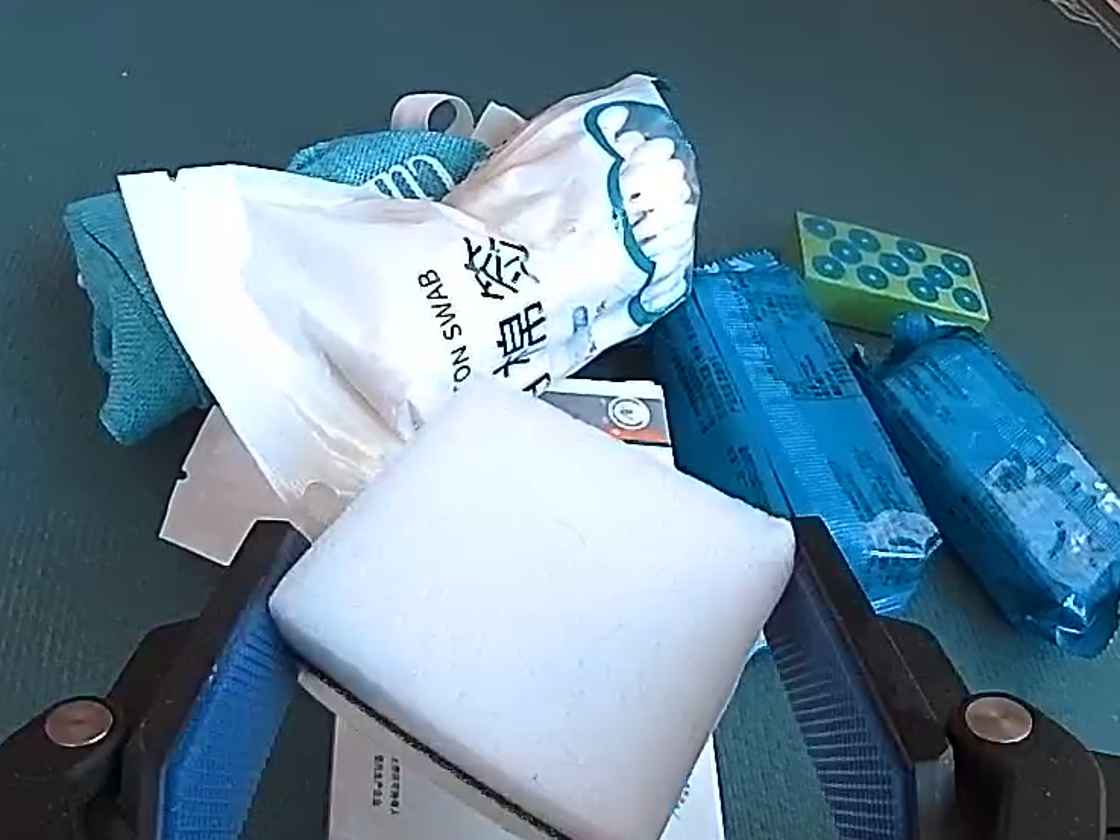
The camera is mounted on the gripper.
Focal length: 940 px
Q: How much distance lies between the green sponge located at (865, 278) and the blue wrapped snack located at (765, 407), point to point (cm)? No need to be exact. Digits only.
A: 7
